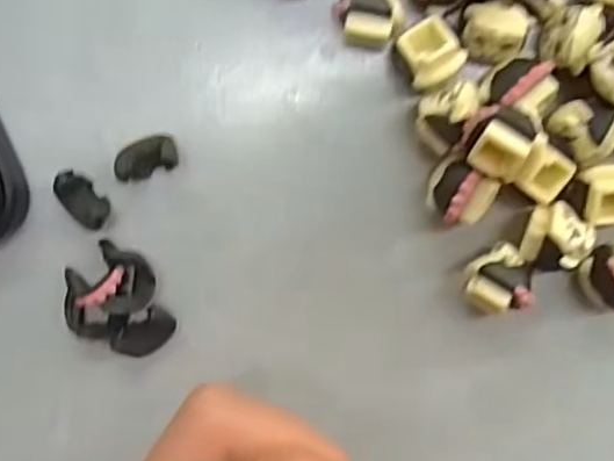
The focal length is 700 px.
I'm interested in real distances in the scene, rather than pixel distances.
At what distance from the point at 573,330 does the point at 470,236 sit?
36 mm

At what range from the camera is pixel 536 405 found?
7.05 inches

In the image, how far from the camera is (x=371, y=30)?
160 mm

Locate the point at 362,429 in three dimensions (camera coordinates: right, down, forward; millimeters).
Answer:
(14, 51, 181)

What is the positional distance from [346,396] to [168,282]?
0.054 meters

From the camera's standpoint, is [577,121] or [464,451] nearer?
[577,121]

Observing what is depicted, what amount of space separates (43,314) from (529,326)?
0.125 m

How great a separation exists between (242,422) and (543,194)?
3.52 inches

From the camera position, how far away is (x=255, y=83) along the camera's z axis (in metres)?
0.174

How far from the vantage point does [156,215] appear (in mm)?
178

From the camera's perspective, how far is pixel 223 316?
18.1cm

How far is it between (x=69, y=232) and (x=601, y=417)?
143 millimetres

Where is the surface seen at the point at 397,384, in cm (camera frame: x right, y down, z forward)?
(2.3, 4.0, 18.0)

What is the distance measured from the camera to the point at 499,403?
0.180m

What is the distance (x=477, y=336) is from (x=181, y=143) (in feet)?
0.292

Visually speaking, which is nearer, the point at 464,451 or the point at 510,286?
the point at 510,286

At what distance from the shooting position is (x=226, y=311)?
7.14 inches

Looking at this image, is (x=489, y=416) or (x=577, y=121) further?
(x=489, y=416)

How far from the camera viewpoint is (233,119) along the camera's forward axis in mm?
175

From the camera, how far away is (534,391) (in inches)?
7.04

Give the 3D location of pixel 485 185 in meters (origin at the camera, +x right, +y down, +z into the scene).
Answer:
(0.041, -0.010, 0.161)
